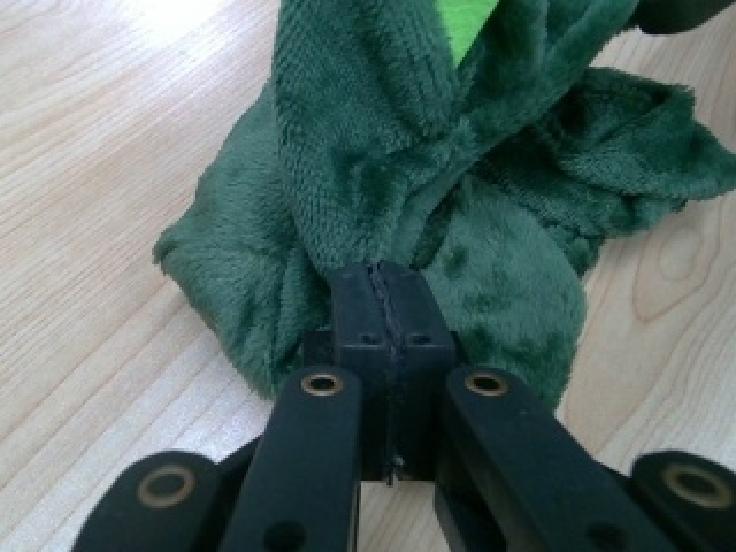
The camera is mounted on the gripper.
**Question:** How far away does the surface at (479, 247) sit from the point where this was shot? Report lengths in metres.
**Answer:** It's roughly 0.142 metres from the lens.

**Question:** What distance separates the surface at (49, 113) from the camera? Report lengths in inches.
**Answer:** Looks like 7.2 inches.

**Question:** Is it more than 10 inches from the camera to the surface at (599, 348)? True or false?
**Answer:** False

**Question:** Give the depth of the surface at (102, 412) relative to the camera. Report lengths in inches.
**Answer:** Roughly 5.5 inches.

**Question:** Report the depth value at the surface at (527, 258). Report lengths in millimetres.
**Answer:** Close to 141 millimetres.

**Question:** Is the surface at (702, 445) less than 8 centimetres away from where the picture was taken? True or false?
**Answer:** False

